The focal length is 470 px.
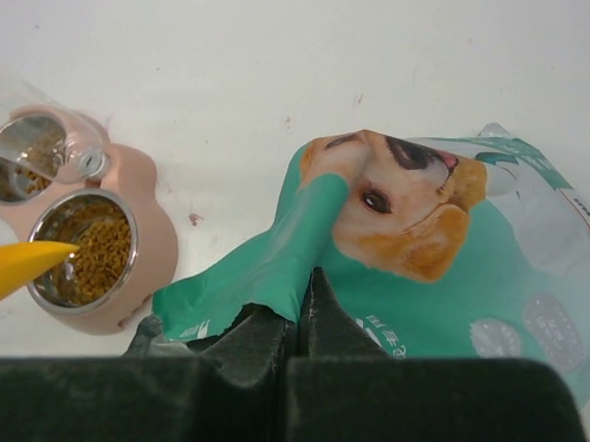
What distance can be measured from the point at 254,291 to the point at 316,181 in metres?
0.05

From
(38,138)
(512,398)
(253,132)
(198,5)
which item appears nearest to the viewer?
(512,398)

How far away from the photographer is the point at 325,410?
0.03m

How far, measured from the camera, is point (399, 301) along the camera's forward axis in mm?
171

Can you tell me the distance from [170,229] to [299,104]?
202 millimetres

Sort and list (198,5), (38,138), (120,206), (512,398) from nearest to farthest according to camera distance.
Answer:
(512,398) → (38,138) → (120,206) → (198,5)

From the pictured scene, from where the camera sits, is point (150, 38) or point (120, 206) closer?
point (120, 206)

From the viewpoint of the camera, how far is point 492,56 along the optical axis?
1.598 feet

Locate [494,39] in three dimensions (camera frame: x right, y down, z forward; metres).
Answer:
(0.219, -0.199, 0.492)

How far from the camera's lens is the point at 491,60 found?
1.594 feet

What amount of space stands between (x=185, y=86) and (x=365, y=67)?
224 millimetres

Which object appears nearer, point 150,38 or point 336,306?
point 336,306

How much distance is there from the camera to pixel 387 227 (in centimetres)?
17.6

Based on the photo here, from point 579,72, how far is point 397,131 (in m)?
0.20

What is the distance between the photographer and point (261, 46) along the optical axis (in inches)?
22.38

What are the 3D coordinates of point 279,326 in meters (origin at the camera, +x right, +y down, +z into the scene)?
(-0.003, 0.022, 0.097)

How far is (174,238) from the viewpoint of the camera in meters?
0.52

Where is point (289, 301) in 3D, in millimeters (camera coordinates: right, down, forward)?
(-1, 19, 110)

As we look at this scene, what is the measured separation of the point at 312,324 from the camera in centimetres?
9.7

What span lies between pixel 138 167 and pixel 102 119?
0.12 meters

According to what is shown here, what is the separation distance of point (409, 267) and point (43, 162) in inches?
15.83

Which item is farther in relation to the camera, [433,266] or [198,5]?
[198,5]

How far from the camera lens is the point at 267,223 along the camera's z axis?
0.50 meters
